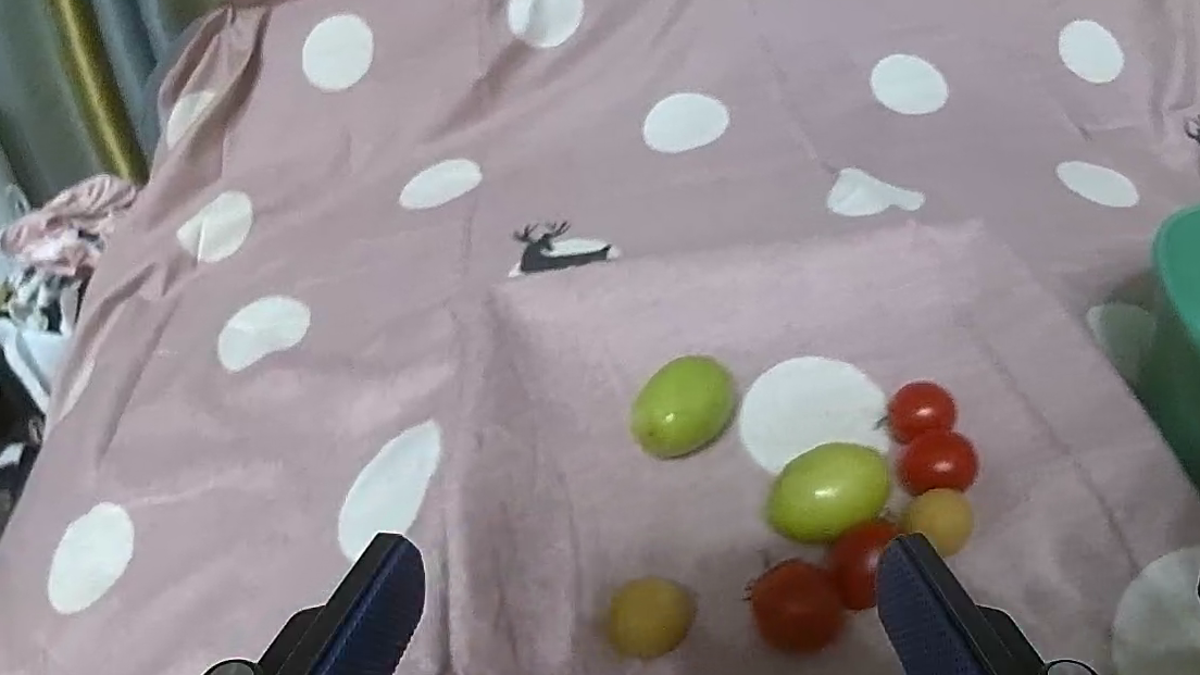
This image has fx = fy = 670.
Sweeping sideways from the photo's centre, which direction gets you to the dark red tomato at x=854, y=555 before you hit the edge, right or left? -> right
To hold on to the green fruit at x=836, y=487 with a single half-width crop, which side should I cut away, right or left? -> left
Suppose the dark red tomato at x=854, y=555 gets nudged to the right in the picture; would it end up more centred? -> no
